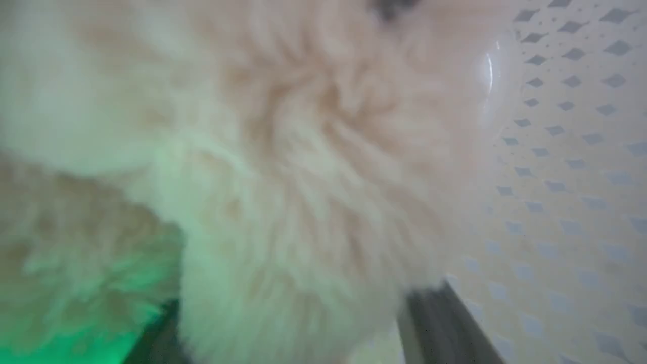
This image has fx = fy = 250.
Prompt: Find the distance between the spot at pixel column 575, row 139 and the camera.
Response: I'd say 19.4 centimetres.

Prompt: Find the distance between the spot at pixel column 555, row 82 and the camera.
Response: I'd say 18.3 centimetres.

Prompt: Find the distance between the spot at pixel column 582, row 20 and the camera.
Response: I'd say 16.6 centimetres.

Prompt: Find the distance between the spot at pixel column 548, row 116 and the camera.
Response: I'd say 19.1 centimetres.

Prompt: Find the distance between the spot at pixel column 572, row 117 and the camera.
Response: I'd say 18.9 centimetres.

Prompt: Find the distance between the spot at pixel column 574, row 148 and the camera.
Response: I'd say 19.6 centimetres.

